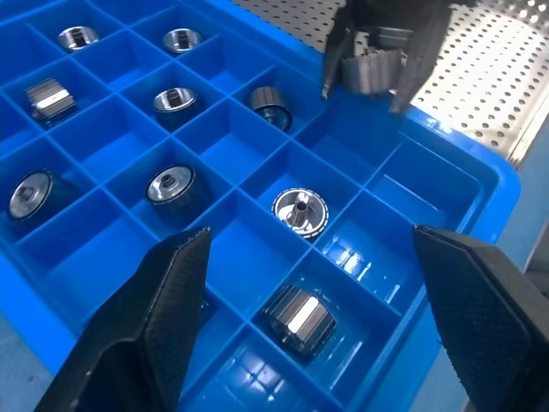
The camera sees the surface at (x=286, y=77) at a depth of 26.3 cm.
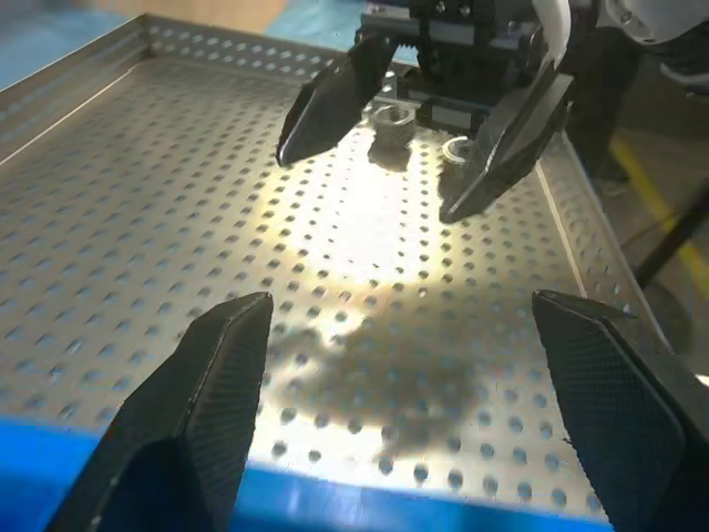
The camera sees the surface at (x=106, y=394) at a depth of 19.3 cm.
